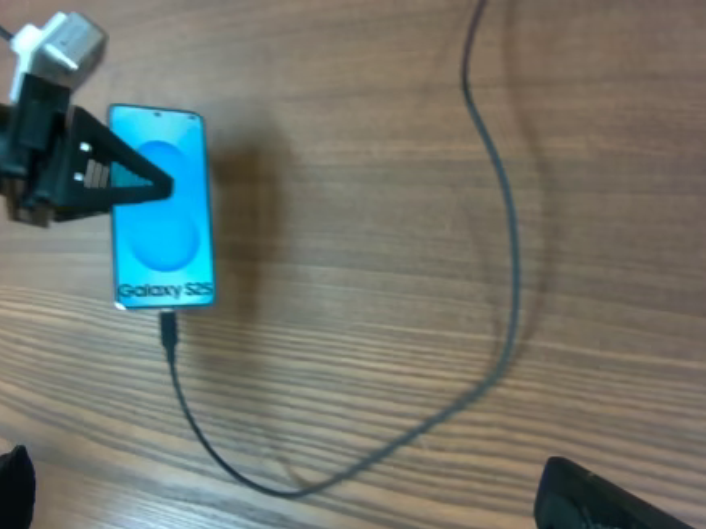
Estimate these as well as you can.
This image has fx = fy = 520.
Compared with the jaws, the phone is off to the left.
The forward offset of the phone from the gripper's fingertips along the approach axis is 27.1 centimetres.
